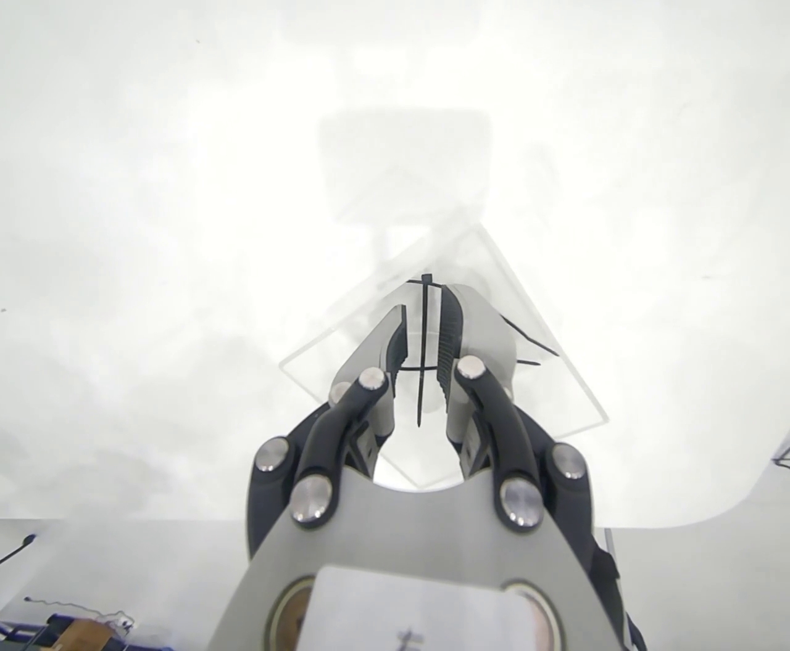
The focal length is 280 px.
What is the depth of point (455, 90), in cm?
9.8
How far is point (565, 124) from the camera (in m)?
0.100
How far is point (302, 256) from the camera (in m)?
0.133
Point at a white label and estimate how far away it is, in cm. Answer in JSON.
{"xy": [358, 609], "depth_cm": 4.5}
